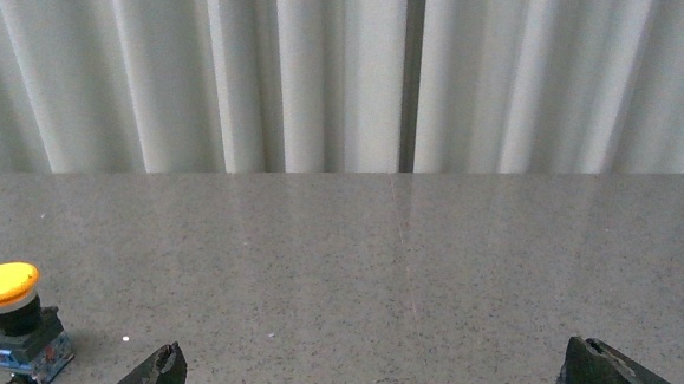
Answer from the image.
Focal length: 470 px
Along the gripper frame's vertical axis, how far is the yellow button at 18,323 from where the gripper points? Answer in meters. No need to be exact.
down by 0.11
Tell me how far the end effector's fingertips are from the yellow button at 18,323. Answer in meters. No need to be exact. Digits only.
0.27
